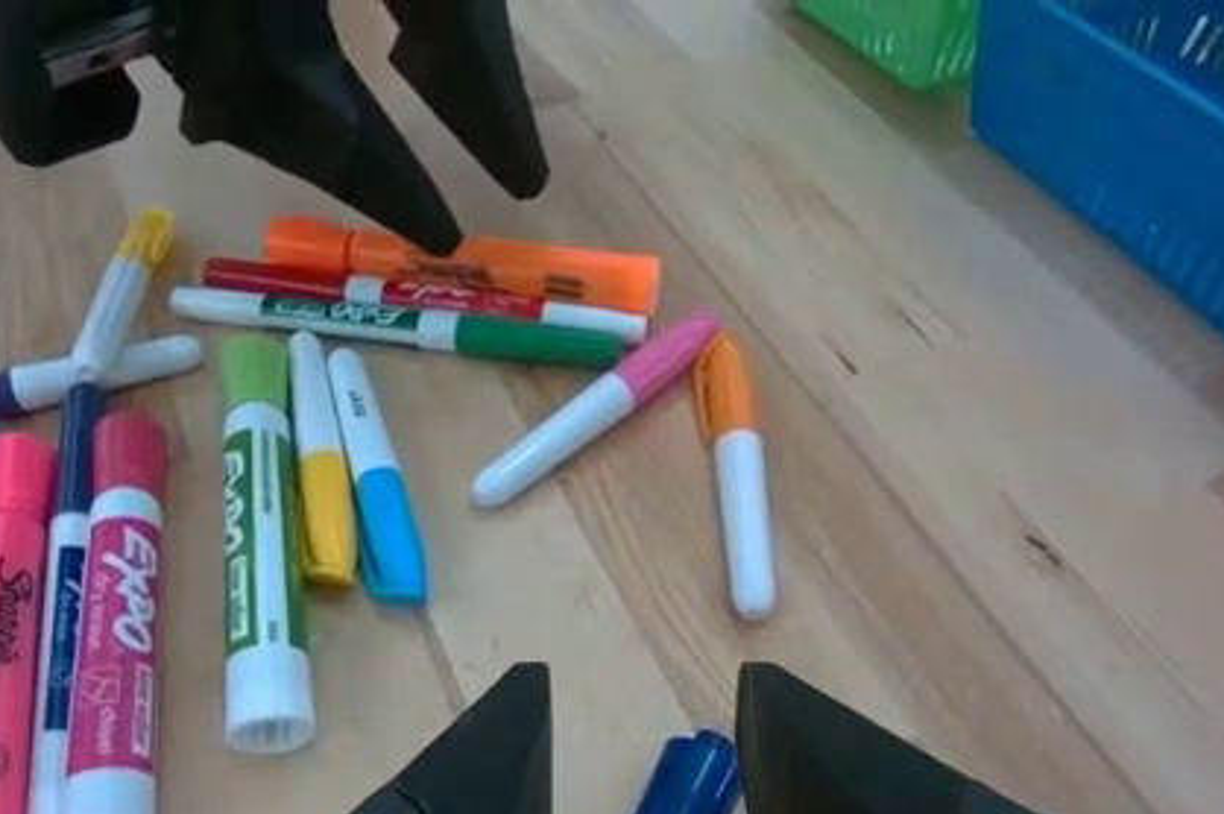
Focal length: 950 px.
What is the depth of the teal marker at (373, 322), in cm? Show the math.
Real size ≈ 13.7 cm
Opposite edges: (171, 296), (618, 354)
Size in pixels = sqrt((618 - 171)^2 + (354 - 296)^2) = 451 px
Distance = focal length * real size / size in pixels = 950 * 13.7 / 451 = 28.9 cm
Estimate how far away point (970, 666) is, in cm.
21.8
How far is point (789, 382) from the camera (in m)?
0.270
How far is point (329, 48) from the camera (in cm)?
23.6
